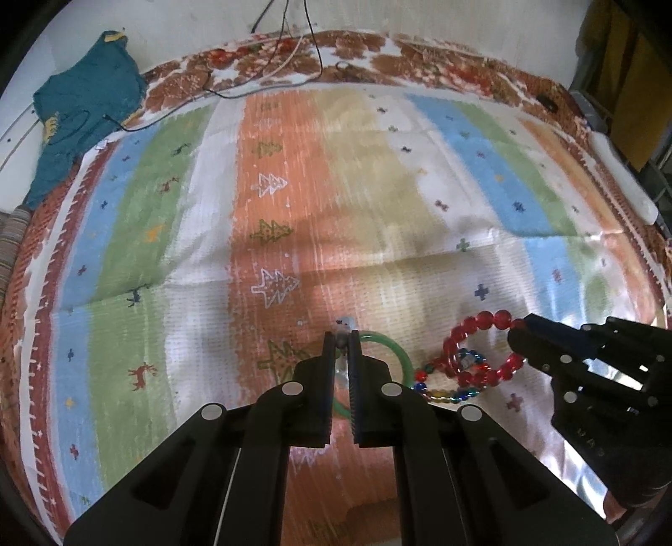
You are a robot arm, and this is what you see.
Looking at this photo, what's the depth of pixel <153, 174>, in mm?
Roughly 280 mm.
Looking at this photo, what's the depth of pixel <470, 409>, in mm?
Roughly 63 mm.
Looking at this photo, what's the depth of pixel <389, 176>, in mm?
Roughly 291 mm.
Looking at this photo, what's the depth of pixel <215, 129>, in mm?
Roughly 326 mm.
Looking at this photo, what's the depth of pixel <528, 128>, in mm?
Roughly 454 mm.
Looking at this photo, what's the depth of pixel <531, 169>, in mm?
Roughly 354 mm.
